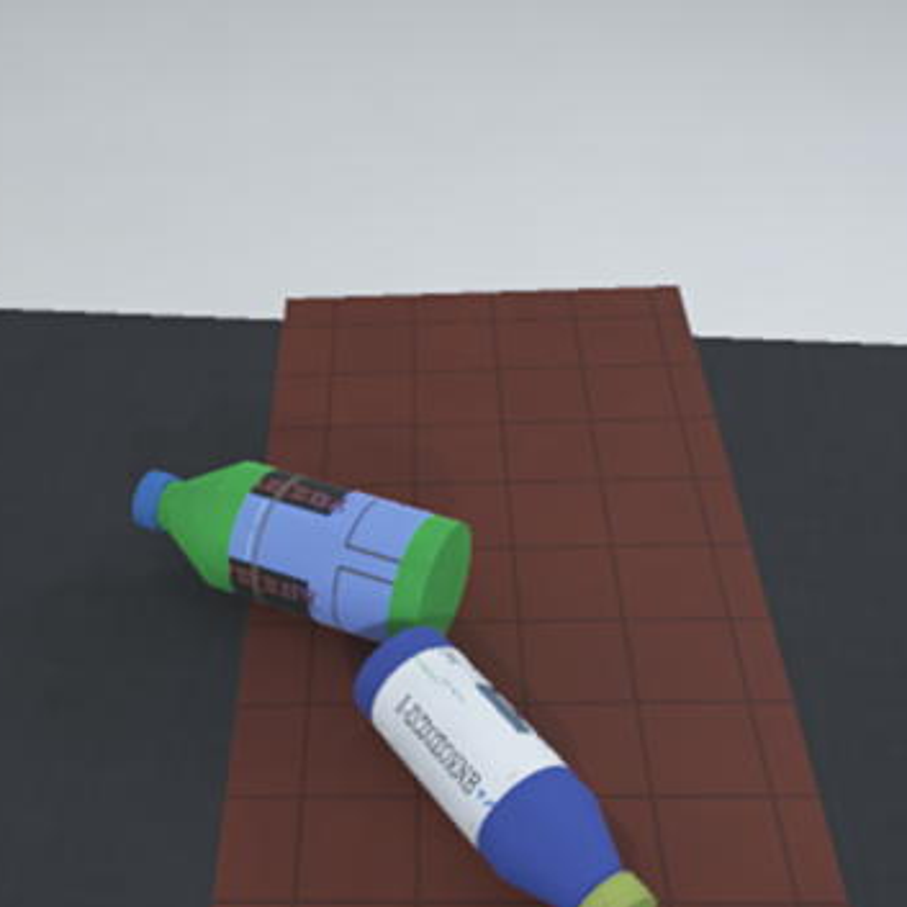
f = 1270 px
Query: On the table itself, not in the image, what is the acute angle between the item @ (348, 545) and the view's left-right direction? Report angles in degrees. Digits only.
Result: 22
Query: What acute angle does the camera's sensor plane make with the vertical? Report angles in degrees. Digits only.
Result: 41
